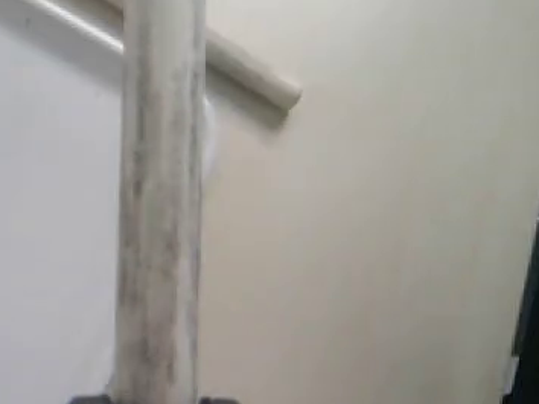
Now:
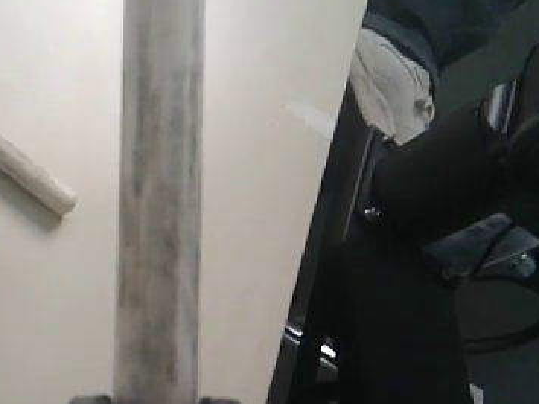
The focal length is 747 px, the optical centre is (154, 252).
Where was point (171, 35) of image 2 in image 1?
moved
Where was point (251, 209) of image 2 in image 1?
[494, 76]
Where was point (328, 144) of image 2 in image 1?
out of view
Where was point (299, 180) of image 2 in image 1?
out of view
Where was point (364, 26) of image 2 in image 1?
out of view
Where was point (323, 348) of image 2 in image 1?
out of view
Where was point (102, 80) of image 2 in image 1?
out of view
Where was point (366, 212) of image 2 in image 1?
out of view
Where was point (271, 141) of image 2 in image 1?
out of view
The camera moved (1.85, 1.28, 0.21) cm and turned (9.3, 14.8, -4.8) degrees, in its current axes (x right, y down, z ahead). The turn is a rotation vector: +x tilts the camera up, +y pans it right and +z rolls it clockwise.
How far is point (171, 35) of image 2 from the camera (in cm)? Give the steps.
Same point in image 1: it moved, so can't triangulate
Depth ≈ 12.1 cm
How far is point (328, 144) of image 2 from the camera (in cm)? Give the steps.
Same point in image 1: out of view, so can't triangulate
Depth ≈ 53.5 cm
